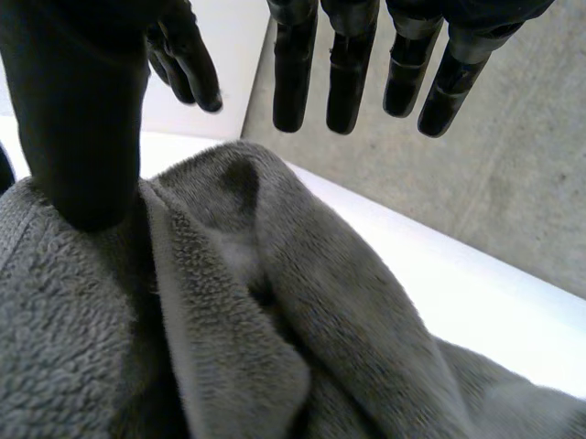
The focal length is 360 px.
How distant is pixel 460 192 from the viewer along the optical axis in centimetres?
61.4

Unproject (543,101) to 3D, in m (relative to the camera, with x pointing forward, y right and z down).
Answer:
(0.531, 0.377, -0.171)

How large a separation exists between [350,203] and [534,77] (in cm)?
34.2

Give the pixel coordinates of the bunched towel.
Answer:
[275, 303]

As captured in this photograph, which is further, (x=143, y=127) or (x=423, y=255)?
(x=143, y=127)

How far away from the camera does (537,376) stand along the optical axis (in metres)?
0.328

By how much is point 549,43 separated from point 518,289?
14.19 inches

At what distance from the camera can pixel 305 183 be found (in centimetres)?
72.0

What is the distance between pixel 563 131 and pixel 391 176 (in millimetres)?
270

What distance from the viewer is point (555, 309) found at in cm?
46.2

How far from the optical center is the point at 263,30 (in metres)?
0.844

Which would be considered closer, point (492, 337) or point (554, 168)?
point (492, 337)

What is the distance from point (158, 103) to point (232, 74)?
0.630 ft

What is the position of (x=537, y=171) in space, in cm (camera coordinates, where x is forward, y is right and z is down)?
(54.3, 37.5, -6.9)

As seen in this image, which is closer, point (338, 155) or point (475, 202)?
point (475, 202)

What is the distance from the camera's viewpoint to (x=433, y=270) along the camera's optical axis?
48.0 centimetres

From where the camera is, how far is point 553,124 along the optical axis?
1.723 feet

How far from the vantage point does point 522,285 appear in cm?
50.7
